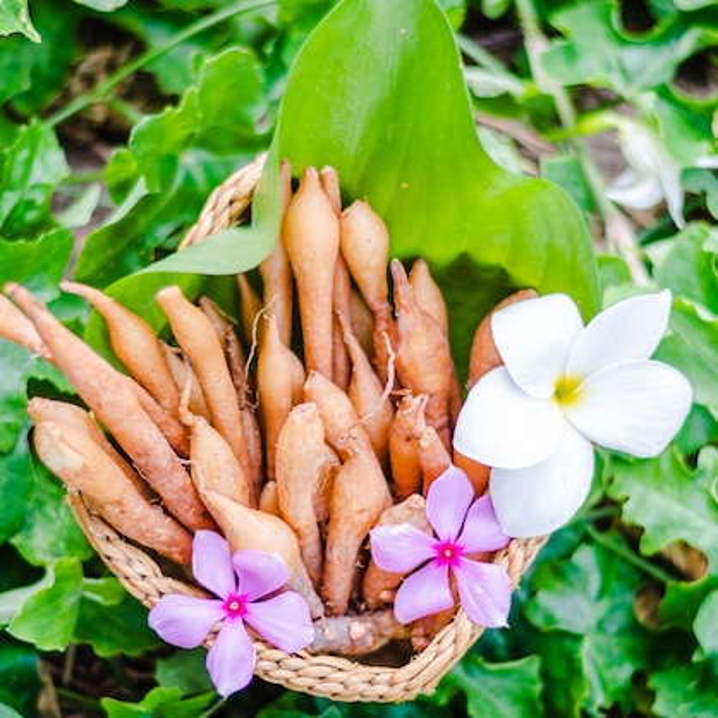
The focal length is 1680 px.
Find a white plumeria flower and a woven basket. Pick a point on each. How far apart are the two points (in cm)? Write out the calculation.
White plumeria flower: pixel (569, 404), depth: about 46.0 cm
Woven basket: pixel (270, 658), depth: about 46.7 cm
Difference in the image plane: about 10.8 cm
Depth difference = 46.7 - 46.0 = 0.7 cm
Distance = sqrt(difference in the image plane^2 + depth difference^2) = sqrt(10.8^2 + 0.7^2) = 10.8 cm
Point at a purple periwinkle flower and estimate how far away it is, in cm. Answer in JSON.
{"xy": [234, 610], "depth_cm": 45.9}
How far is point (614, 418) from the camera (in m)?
0.454
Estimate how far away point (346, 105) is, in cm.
48.2
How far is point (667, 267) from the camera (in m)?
0.539
